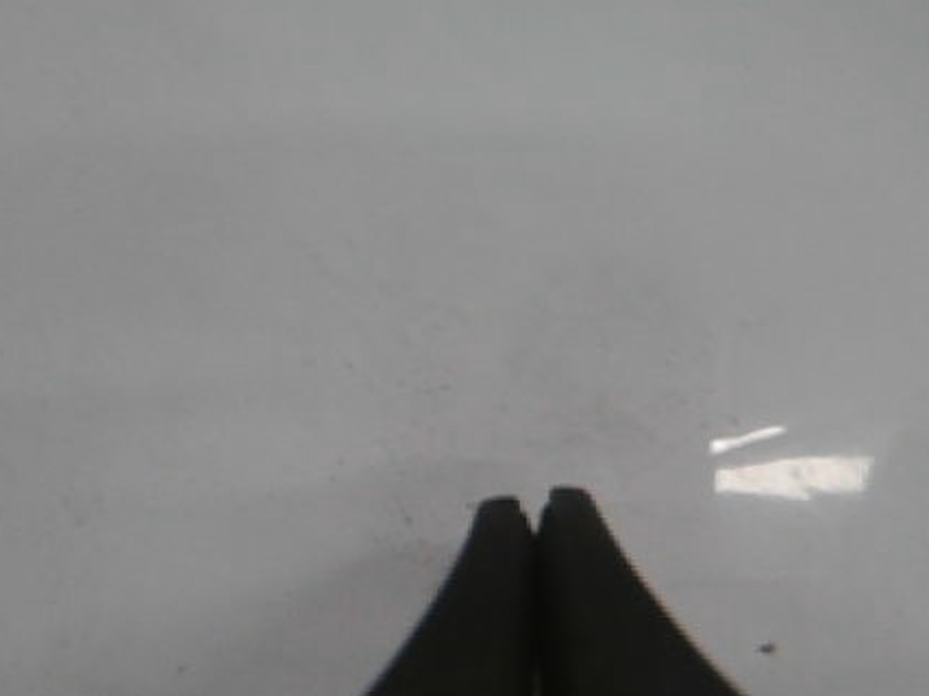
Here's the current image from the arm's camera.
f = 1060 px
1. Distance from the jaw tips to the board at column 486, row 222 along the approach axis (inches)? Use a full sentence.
Depth-wise, along the approach, the board at column 486, row 222 lies in front of the fingers by 1.6 in.
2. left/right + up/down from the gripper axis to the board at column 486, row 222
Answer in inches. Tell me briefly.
Shift 0.3 in left and 1.1 in up.
